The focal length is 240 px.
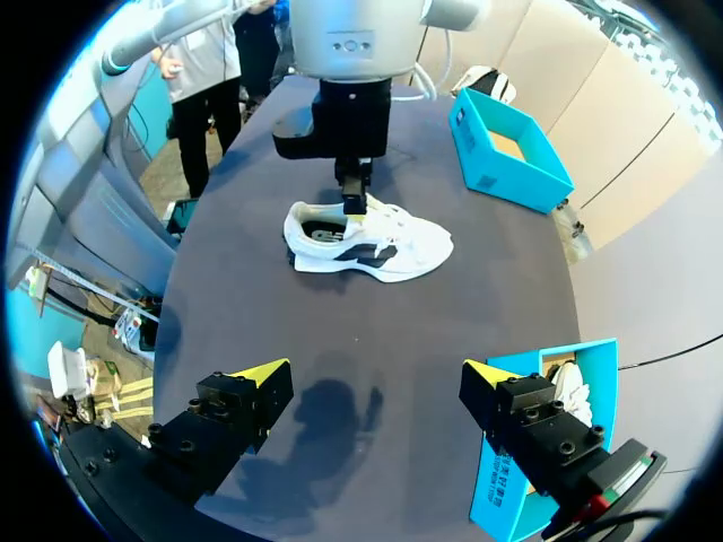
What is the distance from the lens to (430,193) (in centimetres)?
51.4

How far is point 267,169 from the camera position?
473mm

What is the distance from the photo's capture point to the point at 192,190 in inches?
43.01

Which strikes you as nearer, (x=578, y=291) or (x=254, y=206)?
(x=254, y=206)

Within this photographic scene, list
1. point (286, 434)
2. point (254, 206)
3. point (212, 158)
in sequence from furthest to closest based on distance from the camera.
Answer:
point (212, 158)
point (254, 206)
point (286, 434)

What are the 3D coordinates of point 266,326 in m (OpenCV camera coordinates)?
(-0.185, 0.082, 0.359)

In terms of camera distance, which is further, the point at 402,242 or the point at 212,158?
the point at 212,158

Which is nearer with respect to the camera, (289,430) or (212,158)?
(289,430)

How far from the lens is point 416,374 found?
371 millimetres

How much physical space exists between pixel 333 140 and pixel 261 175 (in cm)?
38.1

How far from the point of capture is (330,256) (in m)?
0.354

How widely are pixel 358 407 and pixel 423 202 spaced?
42.5 cm

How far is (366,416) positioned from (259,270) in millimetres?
310

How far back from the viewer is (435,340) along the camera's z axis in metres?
0.397

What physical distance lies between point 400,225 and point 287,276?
211 mm

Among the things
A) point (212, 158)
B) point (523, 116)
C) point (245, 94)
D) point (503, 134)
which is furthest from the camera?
point (245, 94)

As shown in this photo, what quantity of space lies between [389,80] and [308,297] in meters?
0.337

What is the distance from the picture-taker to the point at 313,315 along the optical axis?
38.0 cm

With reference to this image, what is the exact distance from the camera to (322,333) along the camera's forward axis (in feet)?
1.220

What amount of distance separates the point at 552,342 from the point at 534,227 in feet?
1.030

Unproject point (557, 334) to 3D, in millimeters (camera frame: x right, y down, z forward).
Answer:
(433, 138, 441)

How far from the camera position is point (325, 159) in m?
0.506

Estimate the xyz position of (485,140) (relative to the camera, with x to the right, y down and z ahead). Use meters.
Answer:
(0.251, -0.320, 0.446)
